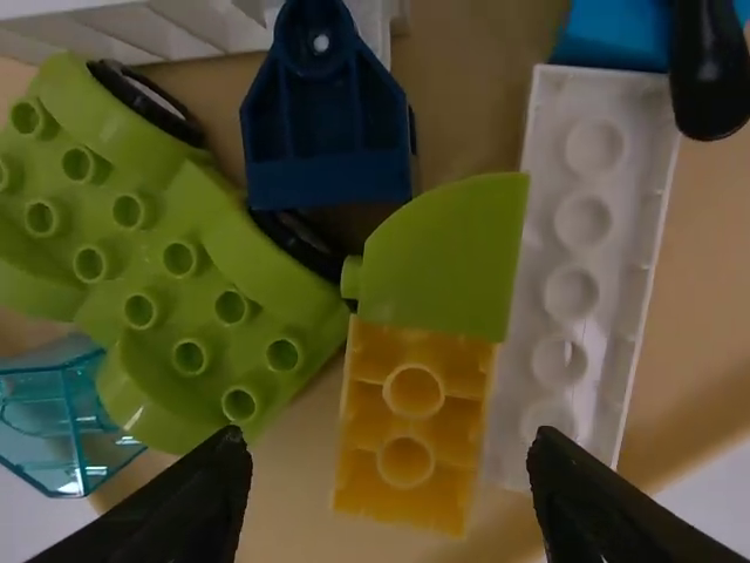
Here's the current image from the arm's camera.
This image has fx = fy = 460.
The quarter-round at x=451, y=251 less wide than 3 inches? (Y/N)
Y
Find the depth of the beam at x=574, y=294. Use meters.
It's about 0.105 meters away.
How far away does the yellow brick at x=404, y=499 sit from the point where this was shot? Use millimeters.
I'd say 98 millimeters.
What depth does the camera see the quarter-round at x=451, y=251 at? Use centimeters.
Roughly 8.7 centimeters.
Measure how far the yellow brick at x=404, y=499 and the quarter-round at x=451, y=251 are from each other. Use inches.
Estimated: 2.1 inches.
